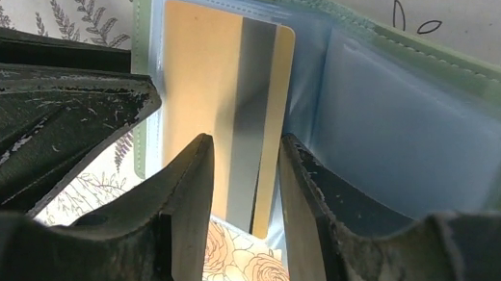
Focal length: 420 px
Query: tool tip to the gold-orange credit card at (x=201, y=78), distance please
A rough figure will do.
Result: about 3 centimeters
